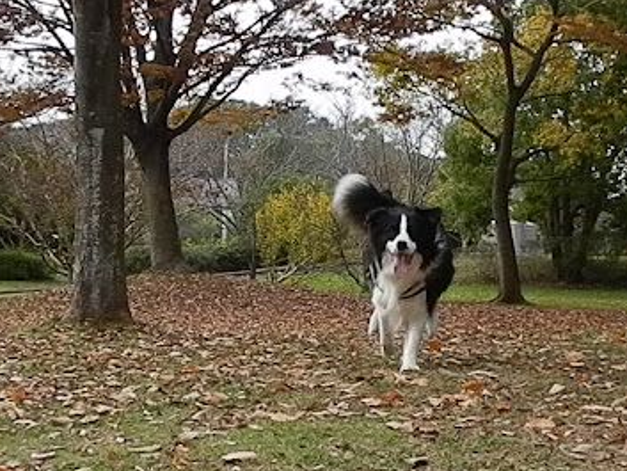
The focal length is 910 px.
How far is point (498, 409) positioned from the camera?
15.9ft

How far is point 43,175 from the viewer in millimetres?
21340

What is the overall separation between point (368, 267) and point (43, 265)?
2419cm

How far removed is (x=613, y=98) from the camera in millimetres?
17396

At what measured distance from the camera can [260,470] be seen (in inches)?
148

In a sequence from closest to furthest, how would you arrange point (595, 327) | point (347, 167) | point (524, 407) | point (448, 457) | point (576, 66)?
point (448, 457), point (524, 407), point (595, 327), point (576, 66), point (347, 167)

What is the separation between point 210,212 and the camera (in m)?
29.5

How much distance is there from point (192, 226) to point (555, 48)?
53.1 ft

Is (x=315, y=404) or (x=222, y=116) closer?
(x=315, y=404)

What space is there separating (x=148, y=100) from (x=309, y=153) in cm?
1622

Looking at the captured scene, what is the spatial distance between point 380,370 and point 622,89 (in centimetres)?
1306

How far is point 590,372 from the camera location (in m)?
6.10

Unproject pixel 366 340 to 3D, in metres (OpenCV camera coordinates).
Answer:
(0.49, 0.95, 8.33)

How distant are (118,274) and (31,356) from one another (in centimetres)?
161

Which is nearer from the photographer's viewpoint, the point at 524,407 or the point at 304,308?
the point at 524,407

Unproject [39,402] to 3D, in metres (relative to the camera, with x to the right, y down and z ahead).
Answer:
(-1.54, 0.94, 5.36)

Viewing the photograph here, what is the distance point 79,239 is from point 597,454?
5.81 metres

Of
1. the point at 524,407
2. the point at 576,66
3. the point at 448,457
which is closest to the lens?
the point at 448,457

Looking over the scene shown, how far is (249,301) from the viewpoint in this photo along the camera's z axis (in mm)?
15036

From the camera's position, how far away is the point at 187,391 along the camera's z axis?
18.2ft

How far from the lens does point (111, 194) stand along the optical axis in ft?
27.7

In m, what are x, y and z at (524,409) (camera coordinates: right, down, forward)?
(1.15, 0.95, 4.90)

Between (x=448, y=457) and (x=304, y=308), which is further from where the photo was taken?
(x=304, y=308)
